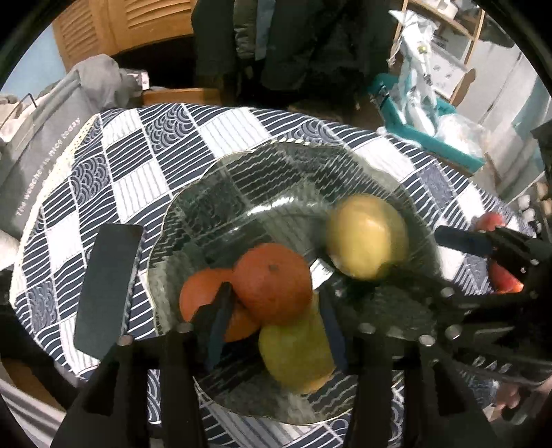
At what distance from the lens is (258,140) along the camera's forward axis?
255 mm

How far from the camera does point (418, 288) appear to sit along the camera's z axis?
0.10m

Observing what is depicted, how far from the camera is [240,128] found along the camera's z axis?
257mm

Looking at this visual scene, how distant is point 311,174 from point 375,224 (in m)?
0.12

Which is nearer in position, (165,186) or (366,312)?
(366,312)

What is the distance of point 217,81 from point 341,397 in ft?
2.56

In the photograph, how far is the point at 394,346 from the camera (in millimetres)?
62

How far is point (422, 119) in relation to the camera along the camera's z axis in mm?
378

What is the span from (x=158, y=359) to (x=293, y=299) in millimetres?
66

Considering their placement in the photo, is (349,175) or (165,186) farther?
(165,186)

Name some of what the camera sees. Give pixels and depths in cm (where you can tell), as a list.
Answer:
- orange (273,283): 9.7 cm
- grey bag (38,165)
- large yellow-green mango (296,353): 12.1 cm
- black phone (107,289): 16.7 cm
- clear glass bowl (216,168)

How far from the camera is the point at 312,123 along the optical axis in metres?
0.27

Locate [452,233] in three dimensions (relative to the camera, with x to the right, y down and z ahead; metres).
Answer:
(0.147, 0.001, 0.130)

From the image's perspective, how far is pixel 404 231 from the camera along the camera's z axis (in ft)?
0.51

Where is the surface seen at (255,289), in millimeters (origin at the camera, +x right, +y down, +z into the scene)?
(-9, 27, 98)

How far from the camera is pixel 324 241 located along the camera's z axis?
214mm

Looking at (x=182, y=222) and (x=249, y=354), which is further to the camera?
(x=182, y=222)

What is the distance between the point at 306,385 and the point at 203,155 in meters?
0.27
